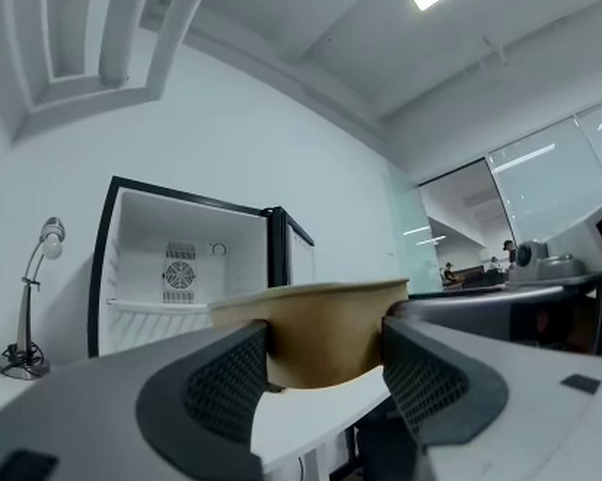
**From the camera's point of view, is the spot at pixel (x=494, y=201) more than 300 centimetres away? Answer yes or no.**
no

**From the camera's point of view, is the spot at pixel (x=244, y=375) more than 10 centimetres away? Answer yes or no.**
no

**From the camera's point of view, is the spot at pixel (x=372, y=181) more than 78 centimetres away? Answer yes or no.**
yes

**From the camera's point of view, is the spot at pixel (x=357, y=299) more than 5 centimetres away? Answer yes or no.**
yes

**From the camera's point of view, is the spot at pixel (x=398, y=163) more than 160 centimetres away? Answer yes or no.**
yes

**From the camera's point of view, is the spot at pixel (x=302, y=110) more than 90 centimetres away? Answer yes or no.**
yes

